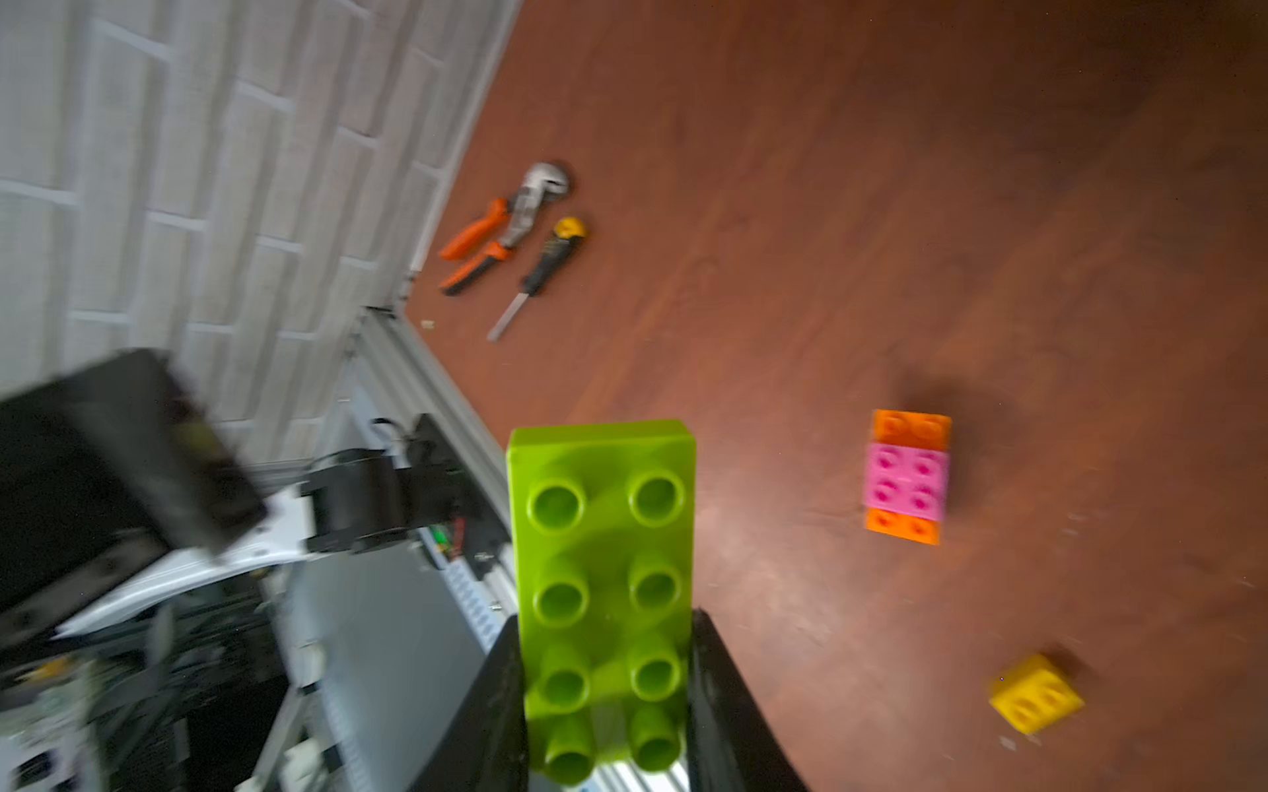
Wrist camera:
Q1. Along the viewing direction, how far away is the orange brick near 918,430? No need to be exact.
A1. 24 centimetres

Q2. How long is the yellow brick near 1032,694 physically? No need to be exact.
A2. 3 centimetres

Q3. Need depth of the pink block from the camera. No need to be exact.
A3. 23 centimetres

